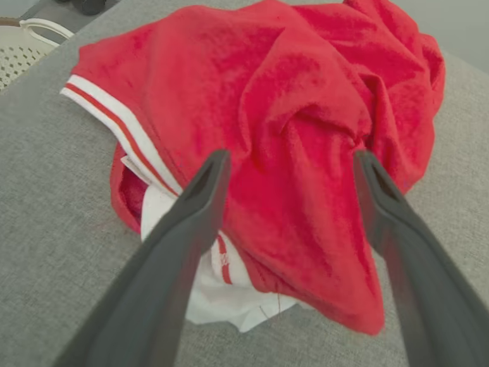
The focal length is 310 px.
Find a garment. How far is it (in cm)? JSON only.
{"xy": [289, 84], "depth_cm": 14.0}
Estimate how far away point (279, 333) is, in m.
0.149
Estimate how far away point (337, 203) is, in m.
0.139
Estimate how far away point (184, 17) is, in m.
0.190
